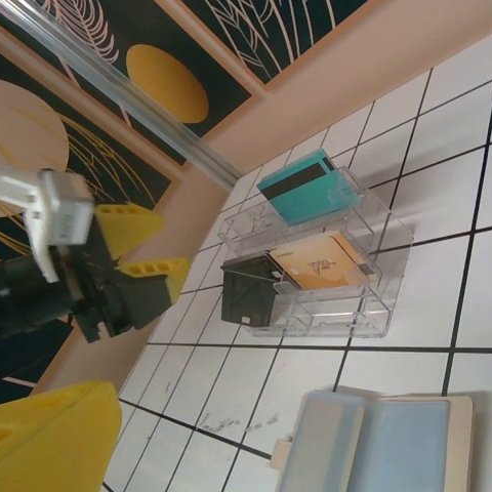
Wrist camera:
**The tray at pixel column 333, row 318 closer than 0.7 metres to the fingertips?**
yes

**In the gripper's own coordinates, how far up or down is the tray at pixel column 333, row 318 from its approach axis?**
0.157 metres down

